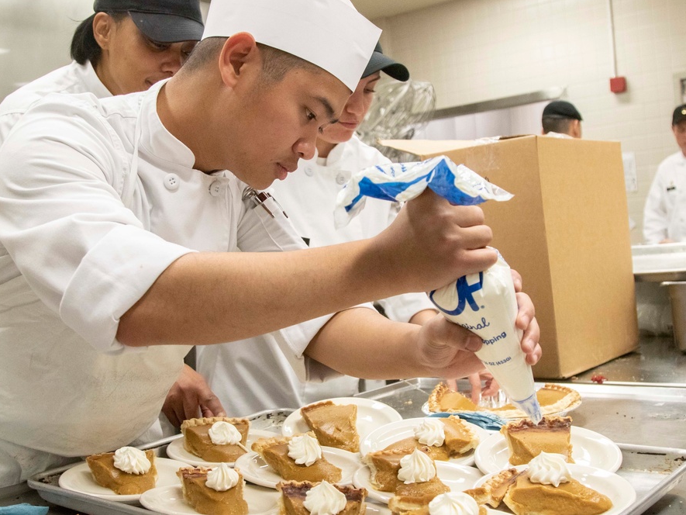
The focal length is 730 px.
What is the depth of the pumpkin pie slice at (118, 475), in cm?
115.9
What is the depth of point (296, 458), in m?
1.214
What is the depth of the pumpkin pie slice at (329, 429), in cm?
141.3
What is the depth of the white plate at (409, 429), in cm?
135.1
